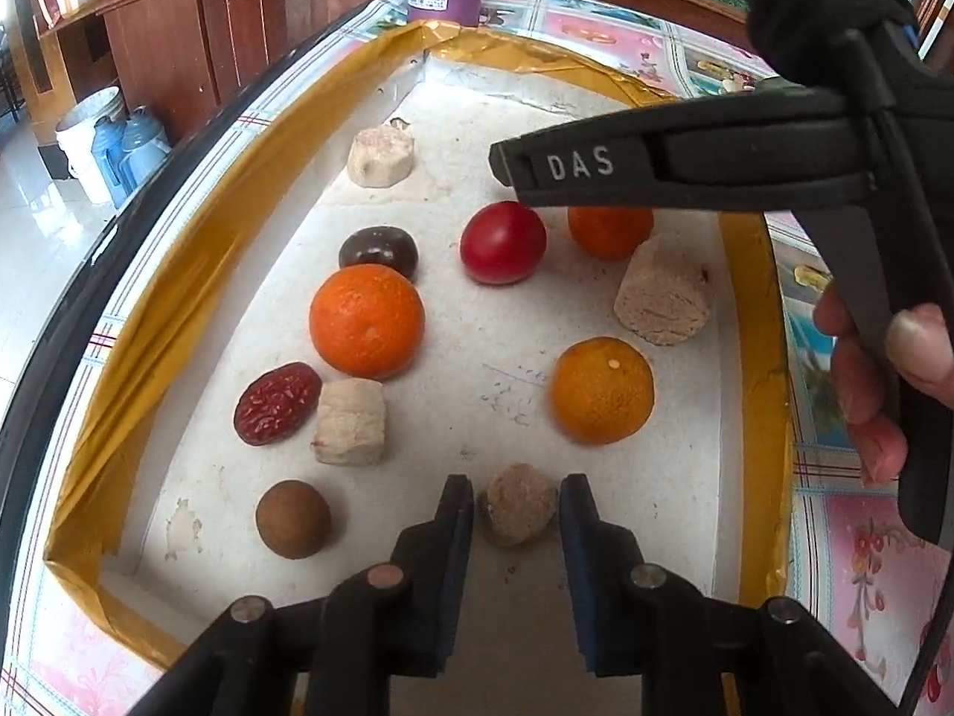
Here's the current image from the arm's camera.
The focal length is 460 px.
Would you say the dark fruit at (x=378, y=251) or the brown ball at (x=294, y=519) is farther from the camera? The dark fruit
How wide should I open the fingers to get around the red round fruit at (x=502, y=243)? Around 3.2 cm
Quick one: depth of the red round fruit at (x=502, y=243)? Around 15.5 cm
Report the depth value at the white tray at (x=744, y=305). Around 16.3 cm
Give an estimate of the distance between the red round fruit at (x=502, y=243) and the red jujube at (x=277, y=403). Around 9.1 cm
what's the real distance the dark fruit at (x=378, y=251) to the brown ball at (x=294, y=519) Around 9.0 cm
